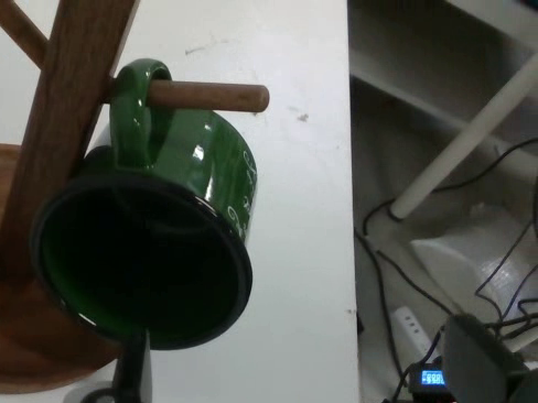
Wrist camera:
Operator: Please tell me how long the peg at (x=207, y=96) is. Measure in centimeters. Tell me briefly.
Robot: around 4.5 cm
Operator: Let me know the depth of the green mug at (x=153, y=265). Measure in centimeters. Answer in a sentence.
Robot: I'd estimate 34.1 cm.
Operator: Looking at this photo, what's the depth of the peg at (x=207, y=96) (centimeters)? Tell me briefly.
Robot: Depth: 24.9 cm.
